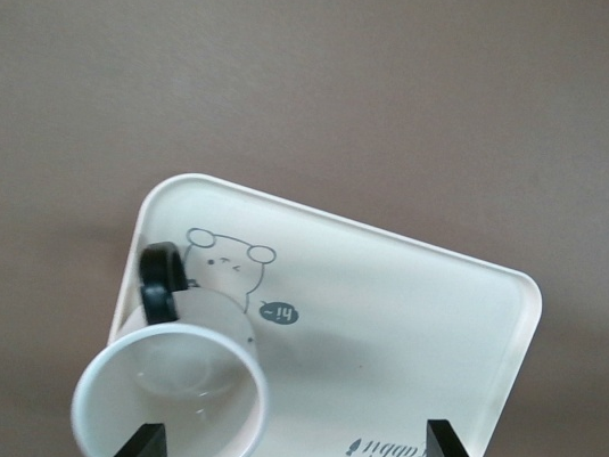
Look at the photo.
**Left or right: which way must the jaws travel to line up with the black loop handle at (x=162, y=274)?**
left

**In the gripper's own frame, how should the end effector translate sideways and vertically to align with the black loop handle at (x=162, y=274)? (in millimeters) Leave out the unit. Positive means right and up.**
(-73, 52)

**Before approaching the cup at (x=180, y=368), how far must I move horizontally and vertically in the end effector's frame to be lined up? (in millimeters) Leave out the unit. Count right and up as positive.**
(-91, -22)

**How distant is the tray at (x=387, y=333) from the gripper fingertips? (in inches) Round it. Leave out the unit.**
7

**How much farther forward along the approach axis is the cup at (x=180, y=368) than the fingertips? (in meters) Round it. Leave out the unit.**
0.14

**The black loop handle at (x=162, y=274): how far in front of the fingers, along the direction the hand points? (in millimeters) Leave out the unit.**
63

